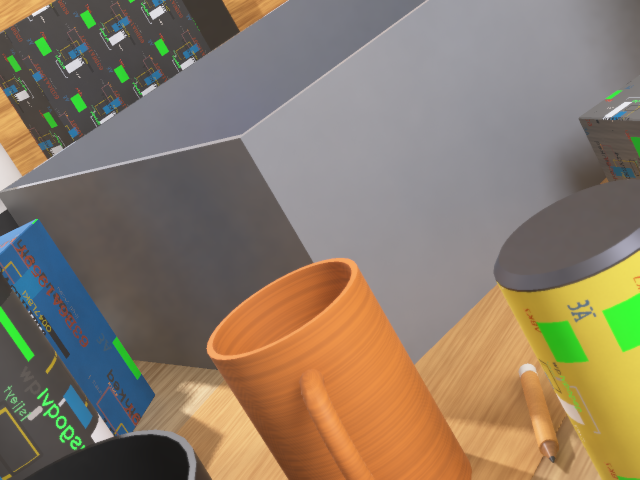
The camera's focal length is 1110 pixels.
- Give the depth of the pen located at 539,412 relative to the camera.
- 20 in
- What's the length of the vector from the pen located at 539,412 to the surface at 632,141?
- 8 in
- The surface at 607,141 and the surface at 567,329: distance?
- 11 in
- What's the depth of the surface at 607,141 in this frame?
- 26 in
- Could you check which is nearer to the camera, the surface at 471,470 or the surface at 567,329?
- the surface at 567,329
